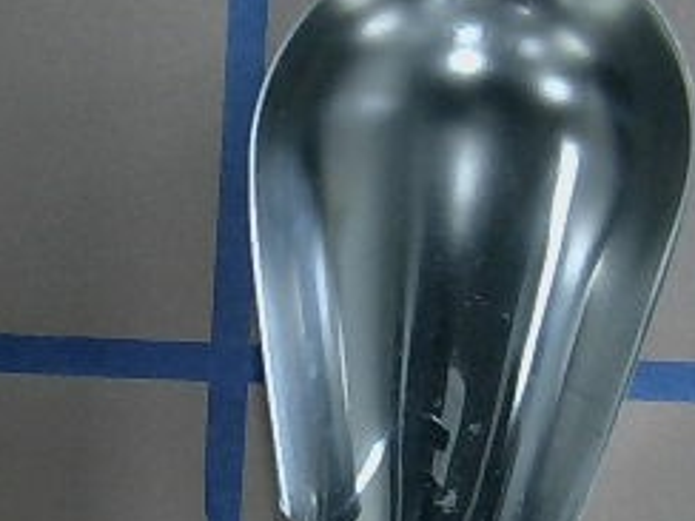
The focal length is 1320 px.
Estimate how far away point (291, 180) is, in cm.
30.3
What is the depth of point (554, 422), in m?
0.31
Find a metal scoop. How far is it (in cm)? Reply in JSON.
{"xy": [468, 277], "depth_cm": 29.9}
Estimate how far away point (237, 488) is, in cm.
33.9
